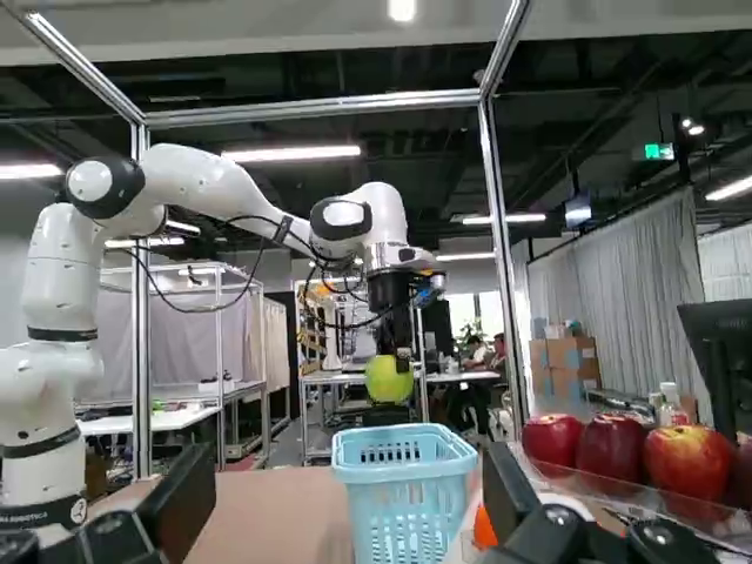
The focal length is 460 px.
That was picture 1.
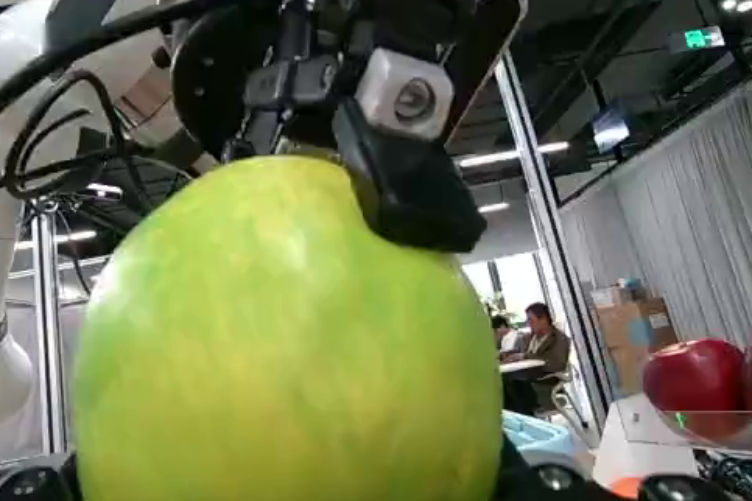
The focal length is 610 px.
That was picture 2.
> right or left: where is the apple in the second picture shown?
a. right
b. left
a
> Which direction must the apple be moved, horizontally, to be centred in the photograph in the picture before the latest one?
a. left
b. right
a
